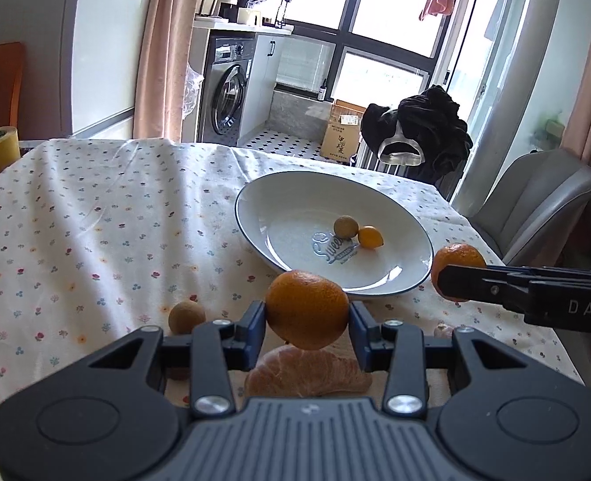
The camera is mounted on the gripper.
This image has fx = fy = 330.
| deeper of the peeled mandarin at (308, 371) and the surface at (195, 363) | The peeled mandarin at (308, 371). |
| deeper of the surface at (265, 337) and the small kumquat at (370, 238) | The small kumquat at (370, 238). |
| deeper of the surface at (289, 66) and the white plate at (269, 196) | The surface at (289, 66). |
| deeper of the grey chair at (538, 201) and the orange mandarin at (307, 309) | The grey chair. |
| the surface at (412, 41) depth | 225 centimetres. |
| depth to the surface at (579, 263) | 97 centimetres. |
